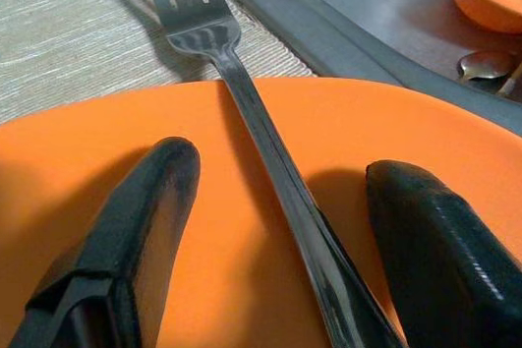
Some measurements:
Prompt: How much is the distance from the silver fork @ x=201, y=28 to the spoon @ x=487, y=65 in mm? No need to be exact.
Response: Estimated: 329 millimeters.

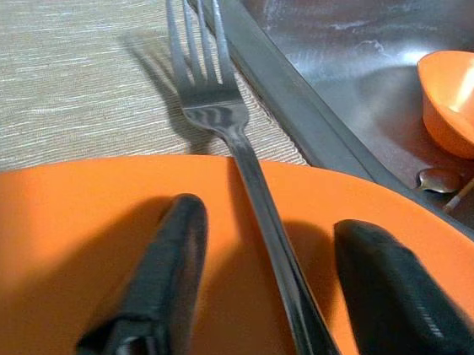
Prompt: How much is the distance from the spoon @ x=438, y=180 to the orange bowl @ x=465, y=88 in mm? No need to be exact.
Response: Estimated: 159 millimeters.

